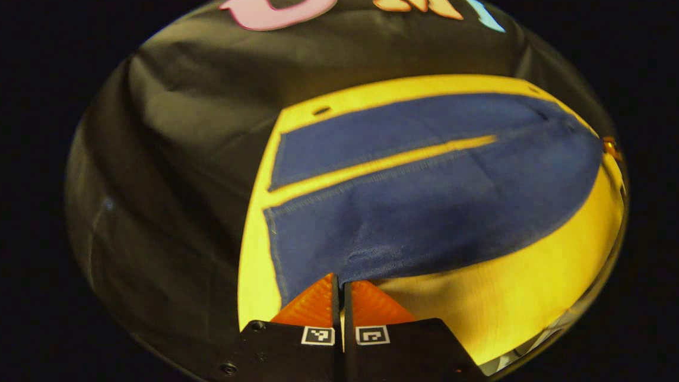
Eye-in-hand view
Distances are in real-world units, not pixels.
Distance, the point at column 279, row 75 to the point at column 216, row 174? 40.0 centimetres
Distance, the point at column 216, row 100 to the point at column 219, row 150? 17.8 centimetres
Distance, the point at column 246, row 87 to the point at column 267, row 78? 6.0 centimetres
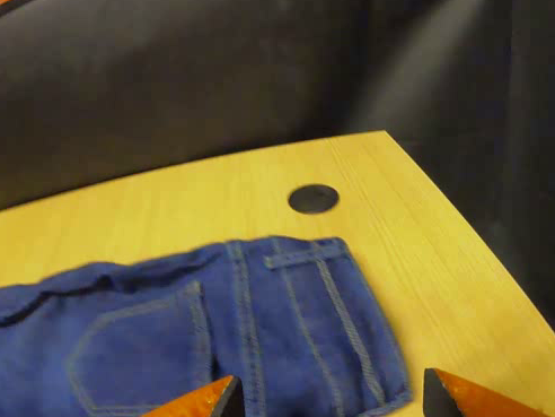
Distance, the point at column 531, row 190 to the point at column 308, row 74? 45.3 centimetres
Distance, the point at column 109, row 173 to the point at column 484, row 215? 68.2 centimetres
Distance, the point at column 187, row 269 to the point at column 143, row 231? 11.8 centimetres
